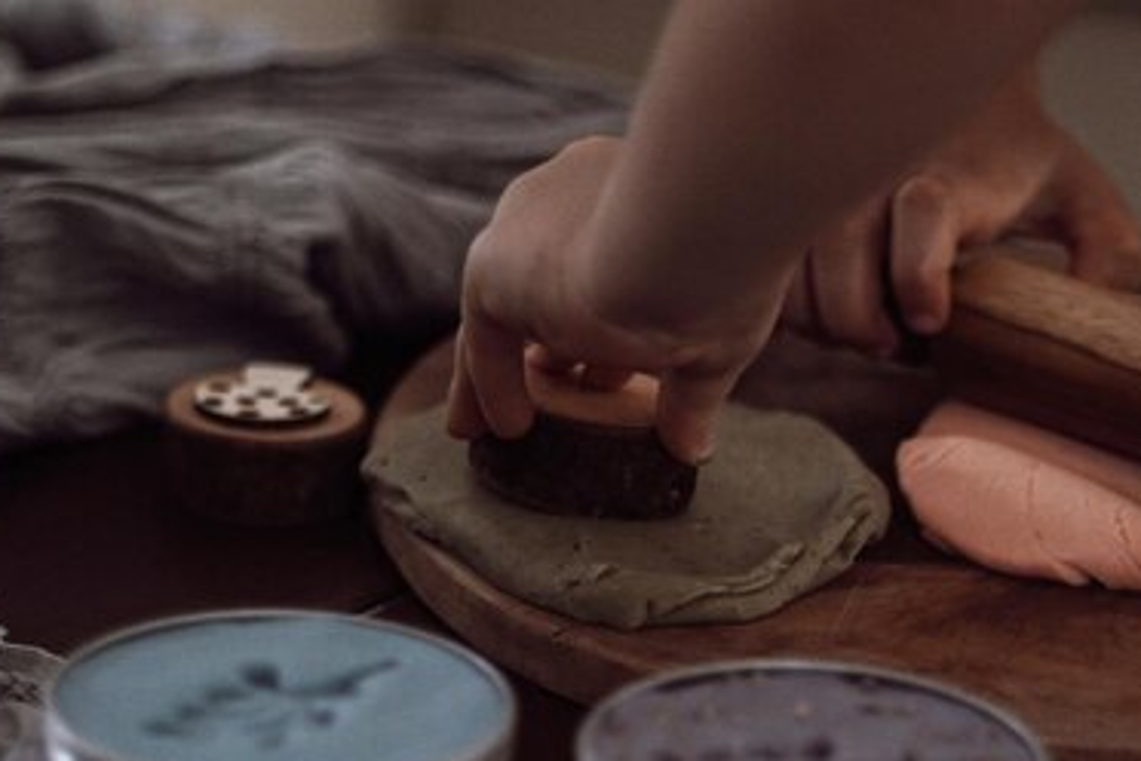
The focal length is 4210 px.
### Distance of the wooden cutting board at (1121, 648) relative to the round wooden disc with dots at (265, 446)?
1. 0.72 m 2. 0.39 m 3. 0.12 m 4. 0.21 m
4.

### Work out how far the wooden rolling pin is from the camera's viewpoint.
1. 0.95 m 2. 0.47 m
1.

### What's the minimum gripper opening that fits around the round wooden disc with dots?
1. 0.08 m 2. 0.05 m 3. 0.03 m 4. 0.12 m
2.

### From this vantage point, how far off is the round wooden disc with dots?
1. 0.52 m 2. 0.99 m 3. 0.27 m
2.

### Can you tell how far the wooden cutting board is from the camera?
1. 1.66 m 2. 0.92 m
2.

